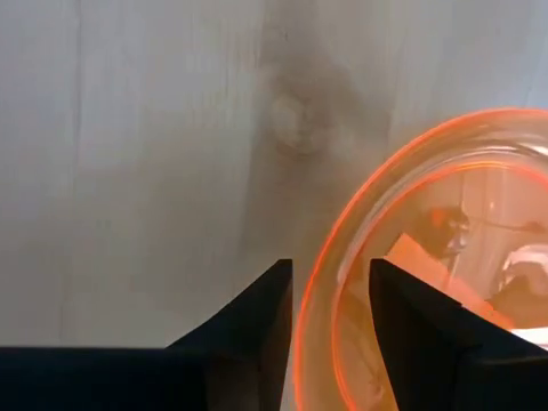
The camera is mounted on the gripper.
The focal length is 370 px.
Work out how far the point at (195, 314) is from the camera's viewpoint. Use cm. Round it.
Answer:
12
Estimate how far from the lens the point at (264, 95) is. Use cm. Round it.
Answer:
12
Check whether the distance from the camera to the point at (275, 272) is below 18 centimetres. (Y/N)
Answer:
Y.
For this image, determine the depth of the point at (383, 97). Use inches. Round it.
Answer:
5
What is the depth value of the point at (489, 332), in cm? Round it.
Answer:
6
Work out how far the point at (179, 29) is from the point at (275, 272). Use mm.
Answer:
75
